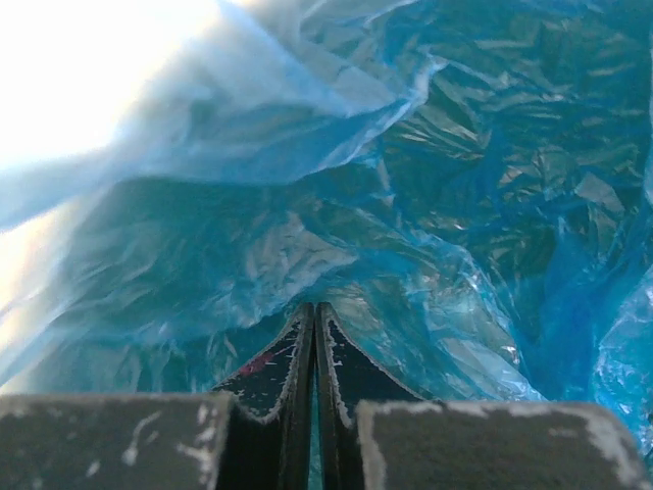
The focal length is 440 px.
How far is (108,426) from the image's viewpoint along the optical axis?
0.104 ft

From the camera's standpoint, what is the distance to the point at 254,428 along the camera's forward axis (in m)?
0.04

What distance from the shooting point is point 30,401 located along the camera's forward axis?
32 mm

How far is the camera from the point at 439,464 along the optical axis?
30 millimetres

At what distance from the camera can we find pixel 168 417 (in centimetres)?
3.2

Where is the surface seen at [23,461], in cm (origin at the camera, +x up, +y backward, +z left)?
(-1.5, -3.0, 2.1)

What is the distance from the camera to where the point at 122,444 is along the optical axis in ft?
0.10

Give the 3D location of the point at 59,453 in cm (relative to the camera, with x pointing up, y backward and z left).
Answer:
(-1.5, -3.0, 1.9)

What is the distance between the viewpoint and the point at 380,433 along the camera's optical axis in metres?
0.03

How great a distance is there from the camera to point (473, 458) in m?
0.03

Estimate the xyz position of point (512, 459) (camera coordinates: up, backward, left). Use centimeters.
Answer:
(-1.5, -3.0, -1.3)

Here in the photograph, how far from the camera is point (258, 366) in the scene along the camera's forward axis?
0.293 ft
